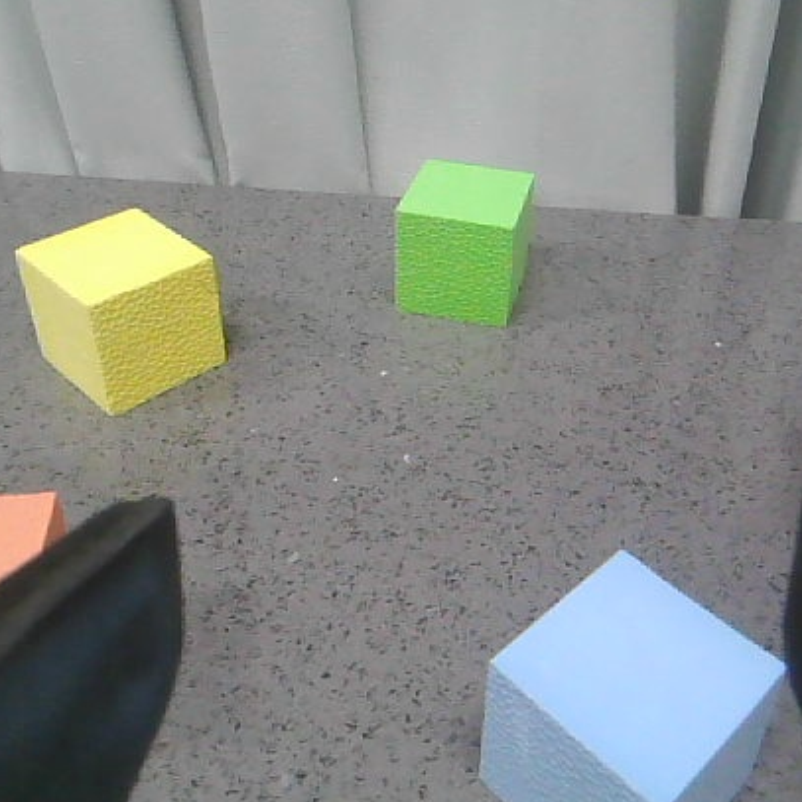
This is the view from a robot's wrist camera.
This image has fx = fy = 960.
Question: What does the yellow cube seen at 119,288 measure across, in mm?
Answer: 87 millimetres.

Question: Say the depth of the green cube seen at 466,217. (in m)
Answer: 0.475 metres.

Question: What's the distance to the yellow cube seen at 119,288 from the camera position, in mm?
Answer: 408 millimetres.

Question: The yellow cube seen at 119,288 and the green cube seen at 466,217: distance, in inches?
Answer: 6.4 inches.

